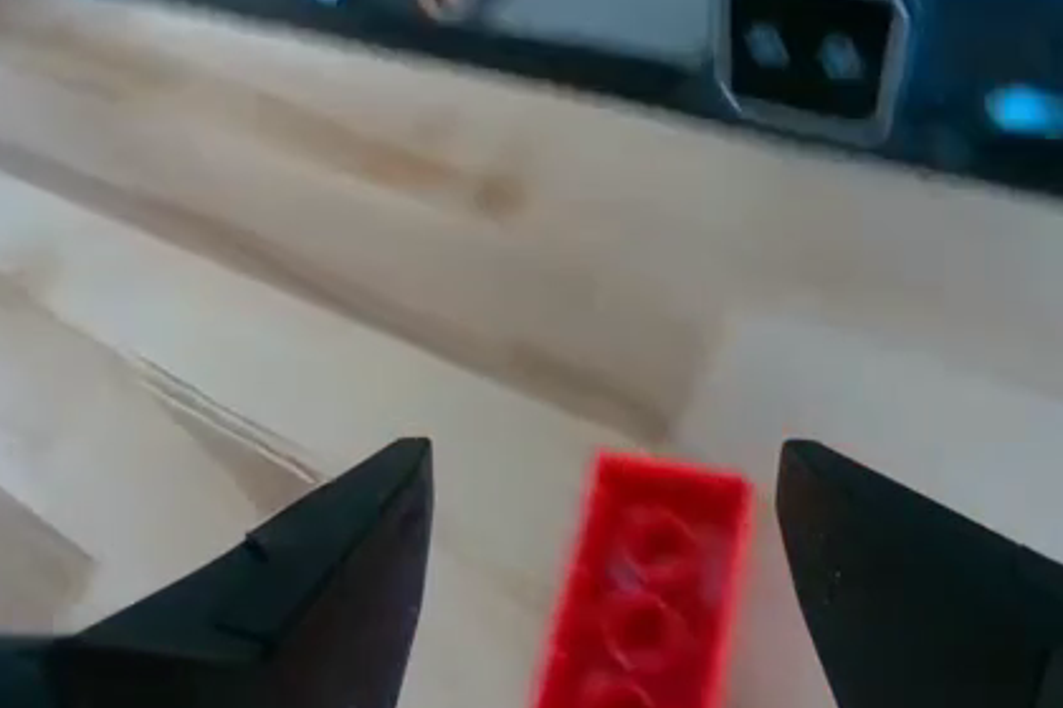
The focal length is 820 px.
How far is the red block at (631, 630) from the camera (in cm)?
14.8
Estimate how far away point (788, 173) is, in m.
0.216
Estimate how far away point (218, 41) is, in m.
0.318
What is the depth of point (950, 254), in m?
0.193
